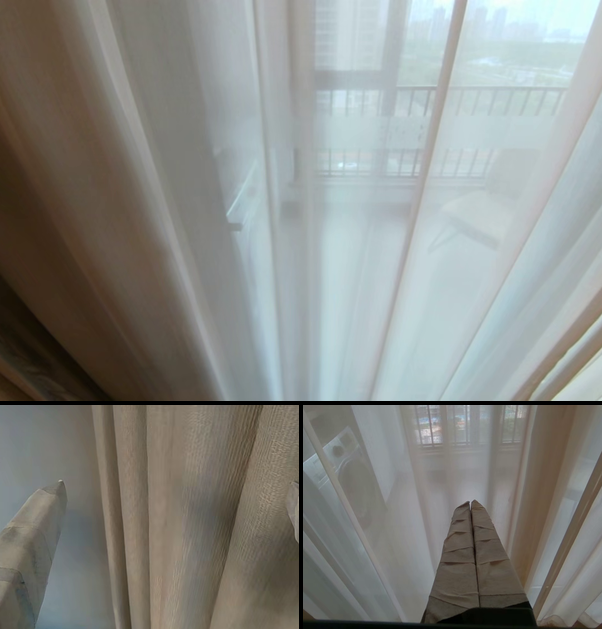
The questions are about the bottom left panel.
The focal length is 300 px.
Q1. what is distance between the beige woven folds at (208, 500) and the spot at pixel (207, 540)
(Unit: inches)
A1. Close to 1.2 in.

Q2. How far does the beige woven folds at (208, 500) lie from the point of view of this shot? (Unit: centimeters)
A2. 17.8 cm, roughly.

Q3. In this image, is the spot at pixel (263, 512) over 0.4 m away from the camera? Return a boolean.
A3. false

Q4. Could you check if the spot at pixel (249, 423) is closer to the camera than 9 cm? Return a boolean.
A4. false

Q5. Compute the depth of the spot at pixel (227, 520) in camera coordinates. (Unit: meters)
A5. It's roughly 0.182 m from the lens.

